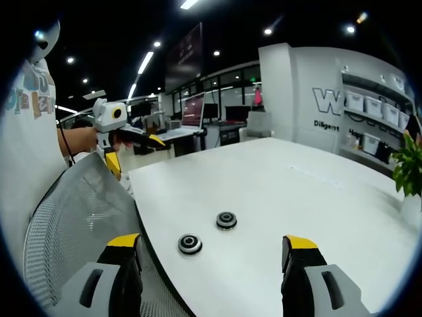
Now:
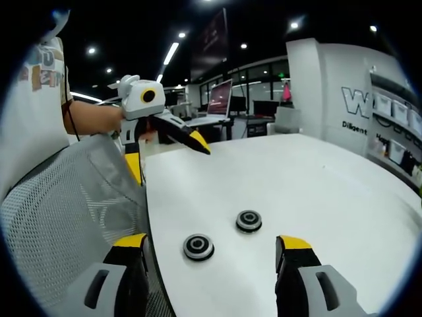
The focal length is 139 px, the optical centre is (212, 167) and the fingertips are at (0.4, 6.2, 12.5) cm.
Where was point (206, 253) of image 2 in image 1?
[196, 247]
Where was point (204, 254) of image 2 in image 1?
[194, 248]
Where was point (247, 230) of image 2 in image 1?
[226, 227]
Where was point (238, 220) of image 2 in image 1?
[217, 220]
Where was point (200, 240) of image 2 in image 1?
[191, 238]
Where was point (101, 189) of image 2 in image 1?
[97, 204]
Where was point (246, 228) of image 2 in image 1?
[225, 225]
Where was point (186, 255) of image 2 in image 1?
[180, 250]
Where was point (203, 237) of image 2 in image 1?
[192, 235]
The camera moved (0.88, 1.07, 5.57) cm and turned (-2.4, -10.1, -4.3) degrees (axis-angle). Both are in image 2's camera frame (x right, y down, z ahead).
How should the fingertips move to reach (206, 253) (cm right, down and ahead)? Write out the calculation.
Match in image 1: (196, 247)
Lens distortion: significant, but it mostly cancels in the depth
Without the rotation = (196, 247) rotated by (2.4, 10.1, 4.3) degrees = (215, 238)
Disparity in y = 238 − 253 = -15 px
Pixels from centre = 238 − 167 = 71 px
Depth = (focal length × move down − pixels from centre × move ahead) ÷ disparity = (139 × 1.07 − 71 × 5.57) ÷ (-15) = (148.73 − 395.47) ÷ (-15) = -246.74 ÷ (-15) = 16.4 cm
Right of the camera ≈ -0.8 cm
Down from the camera ≈ 11.7 cm
Offset = (right, down, depth) − fingertips = (-0.8, 11.7, 16.4) − (0.4, 6.2, 12.5) = (-1.2, 5.5, 3.9) cm
Between the fingers? no
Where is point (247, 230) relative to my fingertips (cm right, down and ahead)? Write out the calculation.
Match in image 1: (226, 227)
Lens distortion: small
Without the rotation = (226, 227) rotated by (2.4, 10.1, 4.3) degrees = (247, 224)
Disparity in y = 224 − 230 = -6 px, too small to triangulate
Depth by eye ≈ 20.1 cm
Right of the camera ≈ 5.5 cm
Down from the camera ≈ 10.0 cm
Offset = (right, down, depth) − fingertips = (5.5, 10.0, 20.1) − (0.4, 6.2, 12.5) = (5.1, 3.8, 7.6) cm
Between the fingers? no
